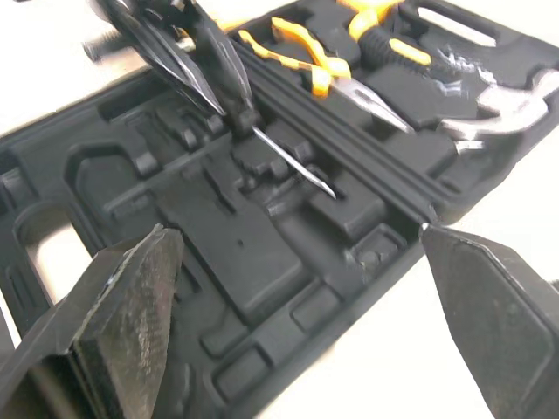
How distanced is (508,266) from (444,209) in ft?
0.392

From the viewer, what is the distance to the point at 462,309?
79 mm

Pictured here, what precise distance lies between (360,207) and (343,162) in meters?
0.030

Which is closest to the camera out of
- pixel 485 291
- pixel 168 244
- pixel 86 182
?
pixel 485 291

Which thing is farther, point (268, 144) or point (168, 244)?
point (268, 144)

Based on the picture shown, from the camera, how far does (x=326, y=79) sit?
24.0cm

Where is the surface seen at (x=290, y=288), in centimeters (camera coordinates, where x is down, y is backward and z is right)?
(3.8, -16.9, 0.6)

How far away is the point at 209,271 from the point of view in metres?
0.175

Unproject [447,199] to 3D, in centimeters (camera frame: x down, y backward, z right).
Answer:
(-0.6, -17.7, 8.8)

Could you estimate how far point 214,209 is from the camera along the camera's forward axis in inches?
7.57

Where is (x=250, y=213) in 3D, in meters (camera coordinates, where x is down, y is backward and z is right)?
(0.001, -0.190, -0.016)

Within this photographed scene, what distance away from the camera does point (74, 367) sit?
0.170 feet

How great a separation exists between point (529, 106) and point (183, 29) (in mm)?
229

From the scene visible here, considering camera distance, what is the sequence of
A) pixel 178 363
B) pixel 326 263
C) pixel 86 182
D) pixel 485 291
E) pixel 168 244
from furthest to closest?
pixel 86 182, pixel 326 263, pixel 178 363, pixel 168 244, pixel 485 291

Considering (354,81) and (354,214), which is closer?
(354,214)

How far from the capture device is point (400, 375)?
0.152 meters

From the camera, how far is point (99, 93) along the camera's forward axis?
0.788ft

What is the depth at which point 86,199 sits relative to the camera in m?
0.207

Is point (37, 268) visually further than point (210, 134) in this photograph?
No

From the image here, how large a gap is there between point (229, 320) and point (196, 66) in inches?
6.01

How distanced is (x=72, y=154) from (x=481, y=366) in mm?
241

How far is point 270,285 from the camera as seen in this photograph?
0.167 meters

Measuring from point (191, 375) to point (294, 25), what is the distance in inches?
10.14
